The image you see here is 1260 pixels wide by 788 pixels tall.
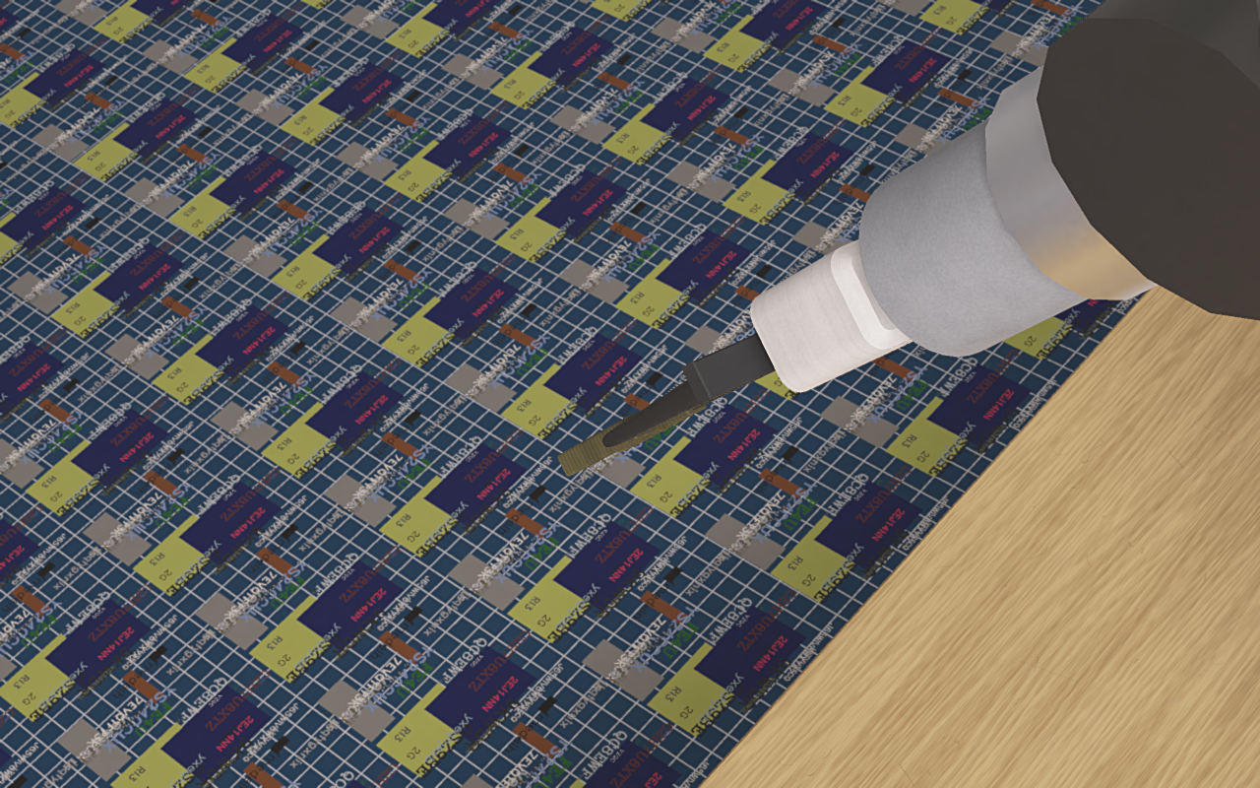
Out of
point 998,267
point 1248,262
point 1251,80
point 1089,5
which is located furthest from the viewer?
point 1089,5

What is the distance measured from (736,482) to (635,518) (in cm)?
9.3

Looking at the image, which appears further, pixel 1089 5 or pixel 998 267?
pixel 1089 5

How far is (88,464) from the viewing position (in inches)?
83.49

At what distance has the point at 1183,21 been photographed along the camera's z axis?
457 mm

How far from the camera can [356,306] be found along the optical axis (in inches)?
86.52

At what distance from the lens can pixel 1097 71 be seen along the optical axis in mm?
481

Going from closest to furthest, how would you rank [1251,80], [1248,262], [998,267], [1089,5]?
1. [1251,80]
2. [1248,262]
3. [998,267]
4. [1089,5]

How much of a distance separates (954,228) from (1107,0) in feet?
0.293

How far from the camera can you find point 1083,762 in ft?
3.320

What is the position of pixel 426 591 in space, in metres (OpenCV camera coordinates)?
(-0.172, 0.167, 1.957)

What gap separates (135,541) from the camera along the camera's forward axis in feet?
6.724

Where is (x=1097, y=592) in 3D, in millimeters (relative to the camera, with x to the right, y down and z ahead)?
(216, 92, 1069)

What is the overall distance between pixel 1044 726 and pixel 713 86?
4.510ft

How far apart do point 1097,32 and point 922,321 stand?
11.9 centimetres

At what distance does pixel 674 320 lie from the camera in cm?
211.6

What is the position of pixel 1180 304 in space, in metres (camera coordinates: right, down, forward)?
(0.281, -0.045, 1.176)

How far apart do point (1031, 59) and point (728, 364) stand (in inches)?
68.01

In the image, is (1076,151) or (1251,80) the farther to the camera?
(1076,151)

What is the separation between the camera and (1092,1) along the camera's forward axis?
2308 mm

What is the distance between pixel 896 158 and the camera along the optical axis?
86.91 inches

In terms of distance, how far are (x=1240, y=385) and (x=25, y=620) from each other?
4.006 feet

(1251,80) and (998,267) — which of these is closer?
(1251,80)
